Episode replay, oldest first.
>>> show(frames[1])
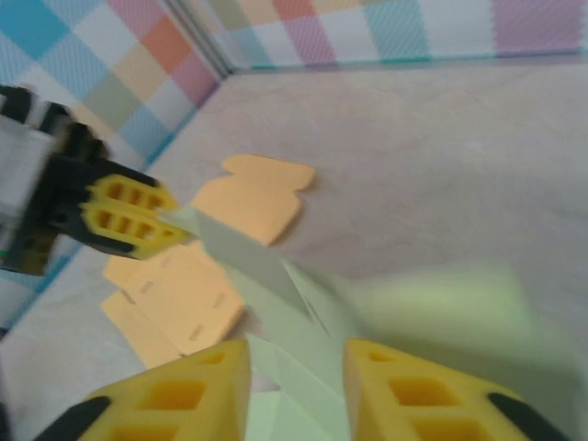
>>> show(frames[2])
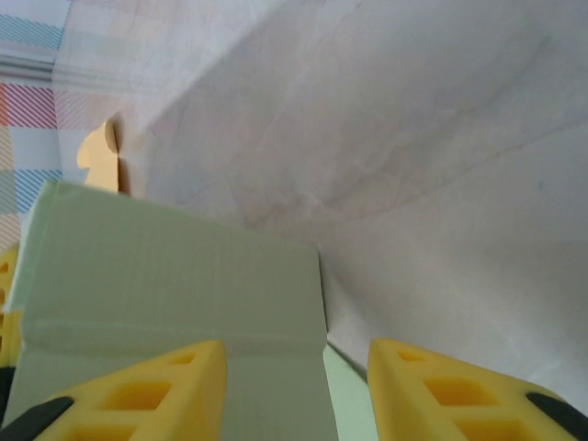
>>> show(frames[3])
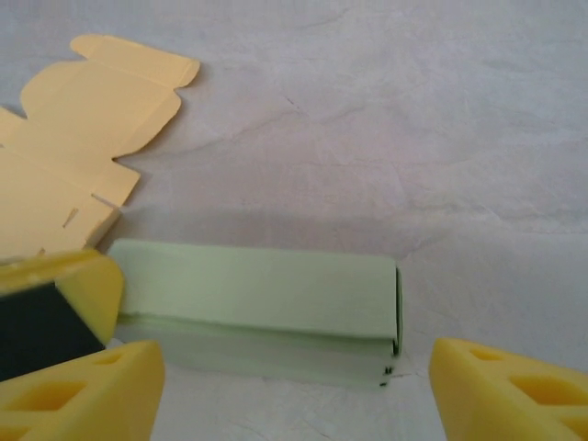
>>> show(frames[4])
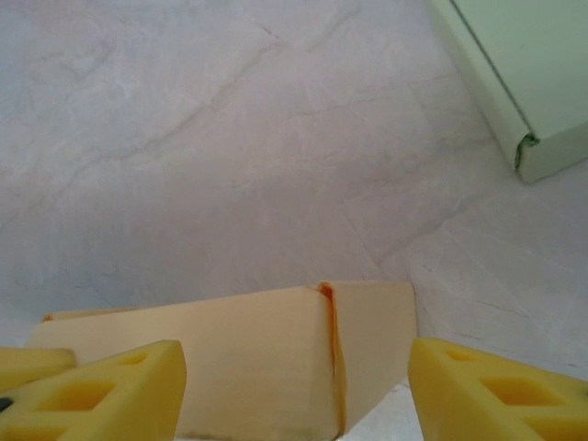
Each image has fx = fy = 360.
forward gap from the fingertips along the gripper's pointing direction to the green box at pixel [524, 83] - 78 mm
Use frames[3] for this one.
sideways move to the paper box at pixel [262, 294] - left: 14 mm
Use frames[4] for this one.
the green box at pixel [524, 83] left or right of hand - right
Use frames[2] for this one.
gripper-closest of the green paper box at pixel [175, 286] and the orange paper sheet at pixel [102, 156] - the green paper box
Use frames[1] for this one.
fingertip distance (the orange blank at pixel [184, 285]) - 415 mm
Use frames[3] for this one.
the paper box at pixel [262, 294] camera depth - 160 mm
